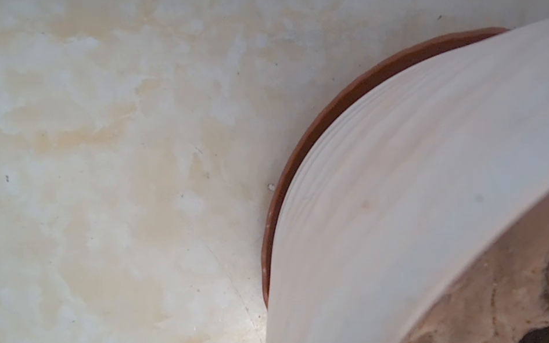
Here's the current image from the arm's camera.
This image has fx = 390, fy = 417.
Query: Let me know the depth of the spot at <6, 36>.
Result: The image puts the spot at <6, 36> at a depth of 7.7 inches.
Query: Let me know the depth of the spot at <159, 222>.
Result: The image puts the spot at <159, 222> at a depth of 8.5 inches.
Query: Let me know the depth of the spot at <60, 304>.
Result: The image puts the spot at <60, 304> at a depth of 8.8 inches.
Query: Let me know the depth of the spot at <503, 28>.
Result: The image puts the spot at <503, 28> at a depth of 8.0 inches.
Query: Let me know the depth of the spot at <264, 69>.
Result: The image puts the spot at <264, 69> at a depth of 8.1 inches.
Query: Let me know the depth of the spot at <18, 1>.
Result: The image puts the spot at <18, 1> at a depth of 7.7 inches.
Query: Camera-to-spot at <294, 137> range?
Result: The distance between the lens and the spot at <294, 137> is 8.3 inches.
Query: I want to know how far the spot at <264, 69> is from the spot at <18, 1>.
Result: A string stretched from the spot at <264, 69> to the spot at <18, 1> would measure 4.8 inches.
